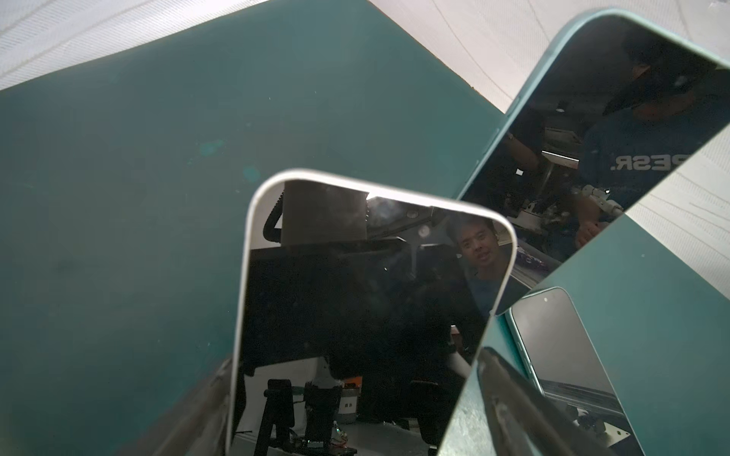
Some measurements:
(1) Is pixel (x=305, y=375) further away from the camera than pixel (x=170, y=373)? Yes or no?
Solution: No.
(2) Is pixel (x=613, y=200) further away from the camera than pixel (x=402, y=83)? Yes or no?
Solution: No.
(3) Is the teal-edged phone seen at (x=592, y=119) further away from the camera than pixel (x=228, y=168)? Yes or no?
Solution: No.
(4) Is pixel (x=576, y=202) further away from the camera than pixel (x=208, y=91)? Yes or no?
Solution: No.
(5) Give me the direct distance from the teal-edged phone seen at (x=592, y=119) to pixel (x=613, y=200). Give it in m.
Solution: 0.037 m.
